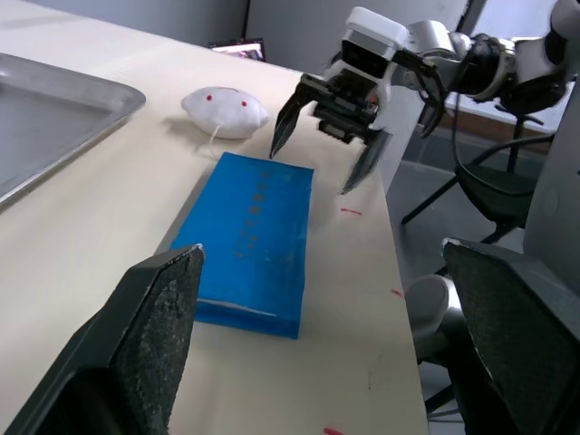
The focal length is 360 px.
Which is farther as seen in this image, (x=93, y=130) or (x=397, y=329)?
(x=93, y=130)

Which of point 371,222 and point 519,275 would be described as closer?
point 519,275

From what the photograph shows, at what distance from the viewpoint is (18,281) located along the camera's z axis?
19.1 cm

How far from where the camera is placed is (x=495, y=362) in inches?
3.06

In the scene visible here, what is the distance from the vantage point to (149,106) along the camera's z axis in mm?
412

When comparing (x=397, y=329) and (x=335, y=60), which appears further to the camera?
(x=335, y=60)

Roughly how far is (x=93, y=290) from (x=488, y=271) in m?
0.194

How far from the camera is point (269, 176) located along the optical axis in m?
0.300

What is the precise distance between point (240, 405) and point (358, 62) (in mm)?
273

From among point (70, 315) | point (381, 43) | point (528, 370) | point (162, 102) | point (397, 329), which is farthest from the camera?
point (162, 102)

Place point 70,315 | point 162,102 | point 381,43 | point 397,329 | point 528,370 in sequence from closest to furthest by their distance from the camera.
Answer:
point 528,370 → point 70,315 → point 397,329 → point 381,43 → point 162,102

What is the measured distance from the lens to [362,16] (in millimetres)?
271

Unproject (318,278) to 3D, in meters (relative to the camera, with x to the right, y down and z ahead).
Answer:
(0.019, 0.041, 0.238)

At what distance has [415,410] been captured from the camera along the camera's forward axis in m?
0.177

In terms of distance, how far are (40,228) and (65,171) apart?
0.236 ft

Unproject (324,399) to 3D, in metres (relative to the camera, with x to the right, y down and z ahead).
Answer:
(0.017, 0.088, 0.173)

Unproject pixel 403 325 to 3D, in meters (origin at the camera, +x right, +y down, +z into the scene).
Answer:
(0.070, 0.067, 0.219)

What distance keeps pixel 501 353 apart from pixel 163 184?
10.49 inches

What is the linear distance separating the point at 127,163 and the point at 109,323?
27.7cm

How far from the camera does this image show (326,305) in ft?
0.725

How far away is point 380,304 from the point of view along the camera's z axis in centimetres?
23.1

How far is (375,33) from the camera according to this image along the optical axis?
271 mm
